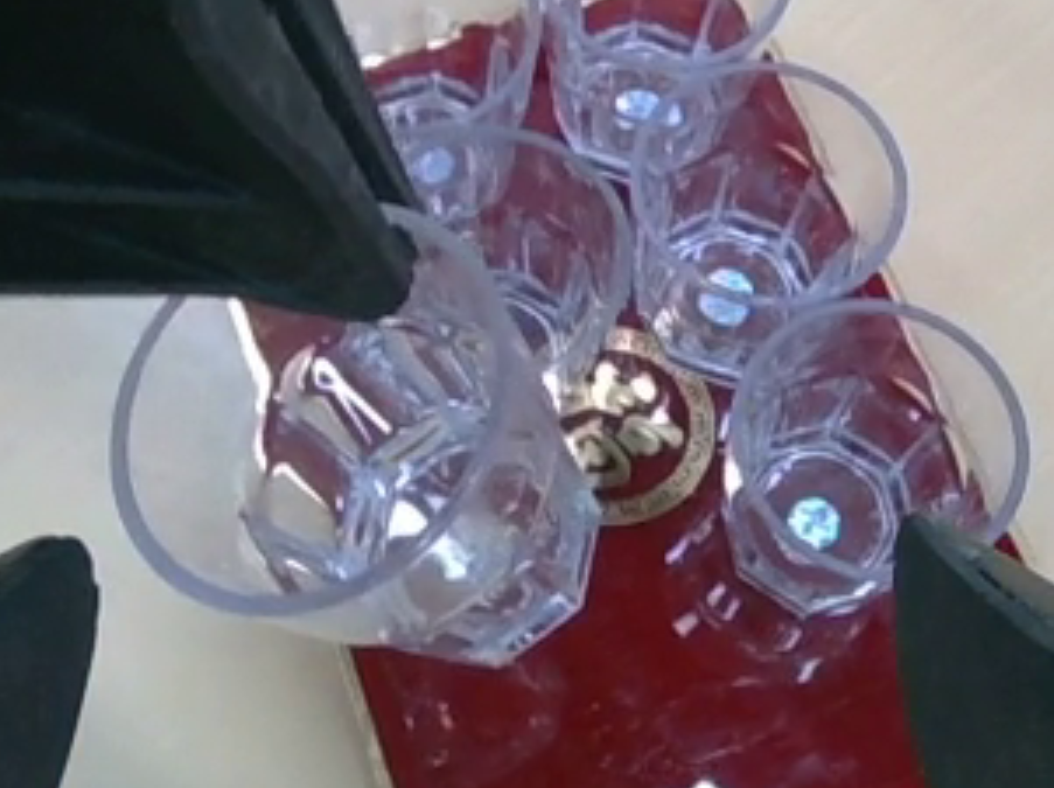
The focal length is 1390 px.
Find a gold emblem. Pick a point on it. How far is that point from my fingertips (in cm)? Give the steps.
Where the fingertips would meet: at (490, 560), depth ≈ 14.9 cm
Gold emblem: at (639, 422), depth ≈ 37.0 cm
Forward = object depth − fingertip depth = 37.0 − 14.9 = 22.1 cm
Right of the fingertips ≈ 3.2 cm
Down from the fingertips ≈ -0.8 cm
Total distance = √(forward² + right² + down²) = √(22.1² + 3.2² + (-0.8)²) = 22.3 cm
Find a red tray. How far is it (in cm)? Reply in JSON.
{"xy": [691, 740], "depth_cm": 34.0}
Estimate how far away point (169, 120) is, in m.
0.173
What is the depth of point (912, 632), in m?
0.141
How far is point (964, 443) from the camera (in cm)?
36.3
